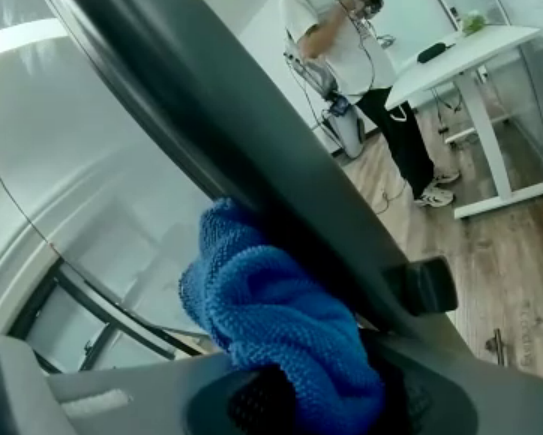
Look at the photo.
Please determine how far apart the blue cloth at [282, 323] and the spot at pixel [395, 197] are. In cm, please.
156 cm
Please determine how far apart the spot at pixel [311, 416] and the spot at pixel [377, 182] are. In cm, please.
188 cm
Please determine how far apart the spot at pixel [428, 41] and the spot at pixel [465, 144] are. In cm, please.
139 cm
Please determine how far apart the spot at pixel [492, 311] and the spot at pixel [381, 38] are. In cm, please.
252 cm
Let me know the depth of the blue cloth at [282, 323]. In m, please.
0.08 m
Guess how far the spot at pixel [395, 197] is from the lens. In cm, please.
138 cm
